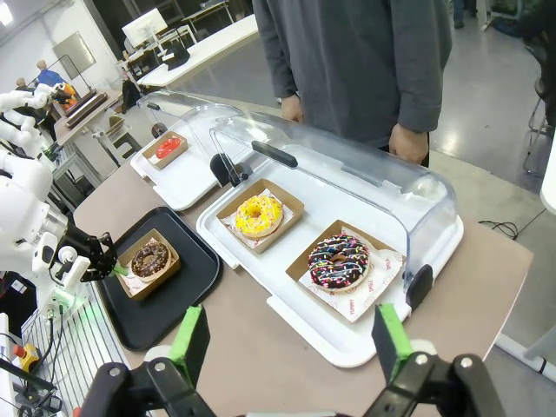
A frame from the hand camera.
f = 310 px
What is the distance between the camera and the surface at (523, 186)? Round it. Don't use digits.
One hundred thirty-three centimetres.
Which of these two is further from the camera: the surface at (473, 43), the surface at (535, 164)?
The surface at (473, 43).
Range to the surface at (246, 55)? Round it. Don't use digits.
Three hundred eighty-two centimetres.
